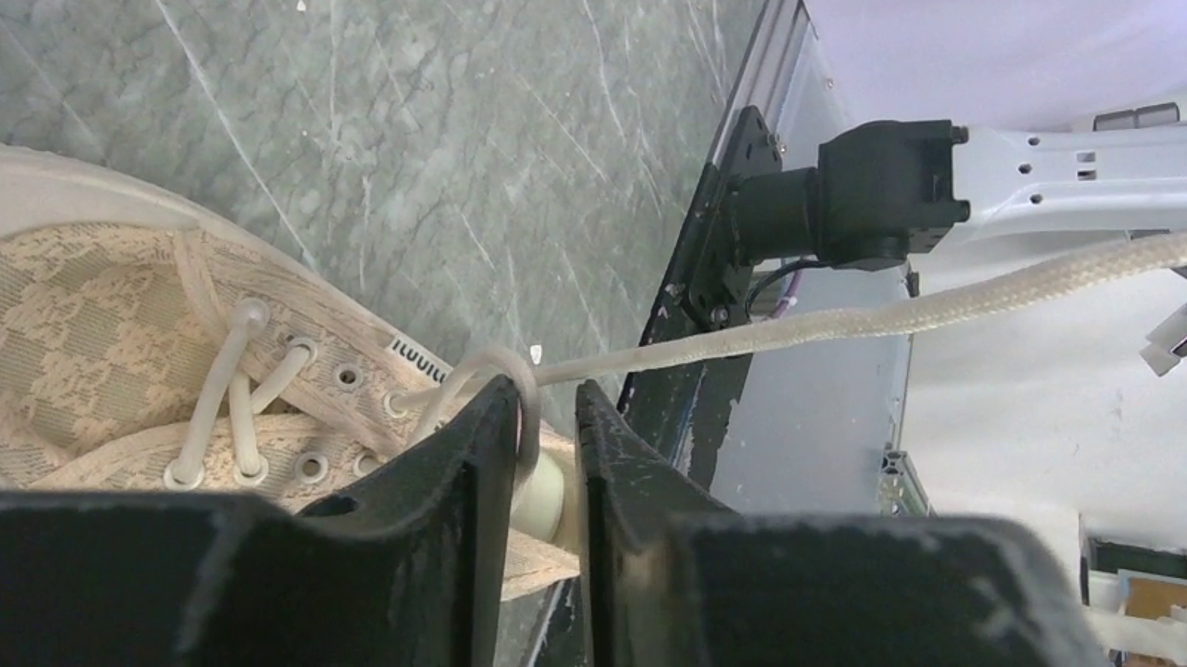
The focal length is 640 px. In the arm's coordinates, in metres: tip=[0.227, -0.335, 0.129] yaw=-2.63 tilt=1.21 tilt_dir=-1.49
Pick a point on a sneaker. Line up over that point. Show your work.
Sneaker: at (113, 289)
Going straight down, the gripper lands at: (386, 389)
Error right in the image: about -0.067 m
Error up in the image: about 0.024 m
Image right, in the arm's axes = (cos(yaw), sin(yaw)) = (cos(-2.63), sin(-2.63)) = (-0.872, -0.490)
Image up, in the arm's axes = (-sin(yaw), cos(yaw)) = (0.490, -0.872)
Move = error right * image right + error up * image up = -0.067 * (-0.872, -0.490) + 0.024 * (0.490, -0.872) = (0.070, 0.012) m
Target = tip + move = (0.227, -0.335) + (0.070, 0.012) = (0.297, -0.323) m
Distance to move = sqrt(0.070^2 + 0.012^2) = 0.071 m
Lined up to begin with (within 0.02 m)? 0.071 >= 0.02, so no
